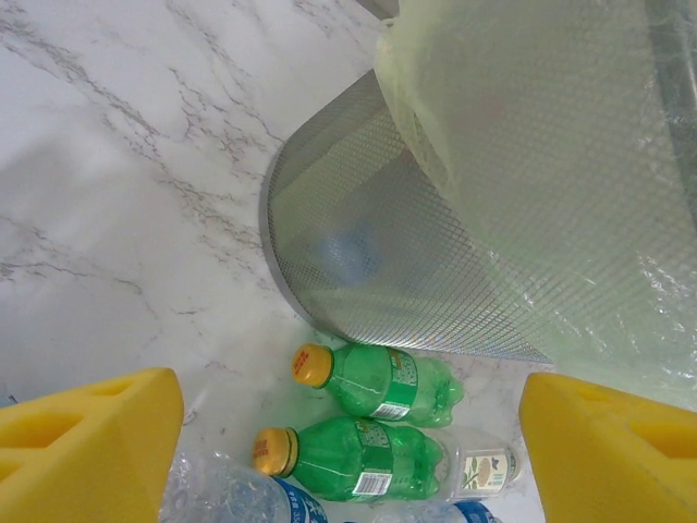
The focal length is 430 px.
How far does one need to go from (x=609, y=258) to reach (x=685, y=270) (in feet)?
0.065

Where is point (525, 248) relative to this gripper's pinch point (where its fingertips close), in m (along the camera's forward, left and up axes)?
(0.066, -0.067, 0.034)

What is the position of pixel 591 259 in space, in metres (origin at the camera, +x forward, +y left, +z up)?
(0.142, -0.082, 0.000)

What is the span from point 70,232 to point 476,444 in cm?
36.1

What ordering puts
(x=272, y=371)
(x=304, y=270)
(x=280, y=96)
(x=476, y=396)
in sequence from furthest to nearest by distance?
(x=476, y=396), (x=280, y=96), (x=272, y=371), (x=304, y=270)

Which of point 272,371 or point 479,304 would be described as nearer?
point 479,304

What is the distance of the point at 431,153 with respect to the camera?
18.5cm

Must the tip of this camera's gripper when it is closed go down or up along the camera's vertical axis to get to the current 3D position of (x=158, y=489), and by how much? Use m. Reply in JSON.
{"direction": "down", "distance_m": 0.018}

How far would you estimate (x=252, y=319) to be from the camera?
0.327 metres

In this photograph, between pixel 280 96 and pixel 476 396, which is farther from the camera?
pixel 476 396

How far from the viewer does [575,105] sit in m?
0.128

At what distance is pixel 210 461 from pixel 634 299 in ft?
0.899

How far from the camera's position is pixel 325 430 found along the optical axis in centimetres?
30.6

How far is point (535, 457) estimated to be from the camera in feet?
0.290

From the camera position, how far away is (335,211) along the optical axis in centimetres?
25.8

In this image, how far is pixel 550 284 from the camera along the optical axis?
0.162 metres

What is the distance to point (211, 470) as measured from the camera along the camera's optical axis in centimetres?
29.2

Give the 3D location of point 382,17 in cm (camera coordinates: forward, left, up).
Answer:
(47.9, -4.0, 27.3)

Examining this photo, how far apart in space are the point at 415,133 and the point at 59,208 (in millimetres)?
218

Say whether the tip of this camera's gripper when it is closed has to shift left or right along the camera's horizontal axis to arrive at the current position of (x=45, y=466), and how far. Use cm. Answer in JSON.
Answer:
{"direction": "left", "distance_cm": 4.2}

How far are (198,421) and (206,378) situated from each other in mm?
28

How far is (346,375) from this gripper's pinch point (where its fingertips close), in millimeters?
235

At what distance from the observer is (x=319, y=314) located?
13.10 inches

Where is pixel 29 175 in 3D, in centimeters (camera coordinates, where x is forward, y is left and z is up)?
(25.1, 18.8, 5.0)

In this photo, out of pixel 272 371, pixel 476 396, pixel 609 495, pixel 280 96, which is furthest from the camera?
pixel 476 396

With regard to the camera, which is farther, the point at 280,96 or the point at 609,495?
the point at 280,96

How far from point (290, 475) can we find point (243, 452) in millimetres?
44
